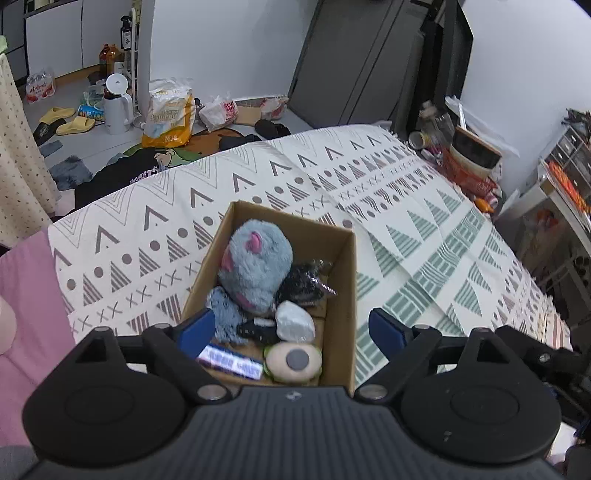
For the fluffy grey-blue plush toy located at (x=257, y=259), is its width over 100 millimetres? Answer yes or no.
no
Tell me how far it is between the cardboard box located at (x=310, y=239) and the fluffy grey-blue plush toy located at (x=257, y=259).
about 69 millimetres
